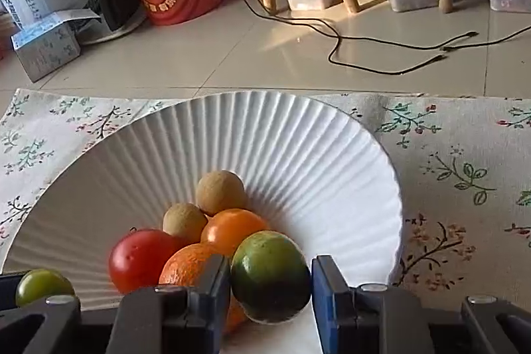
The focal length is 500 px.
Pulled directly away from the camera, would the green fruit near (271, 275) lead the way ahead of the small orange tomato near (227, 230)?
No
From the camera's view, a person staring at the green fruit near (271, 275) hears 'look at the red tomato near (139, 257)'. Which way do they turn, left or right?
Left
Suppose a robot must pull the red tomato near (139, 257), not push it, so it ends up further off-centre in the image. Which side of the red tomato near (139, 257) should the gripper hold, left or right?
Left
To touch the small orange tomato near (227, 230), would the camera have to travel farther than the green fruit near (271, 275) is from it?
Yes
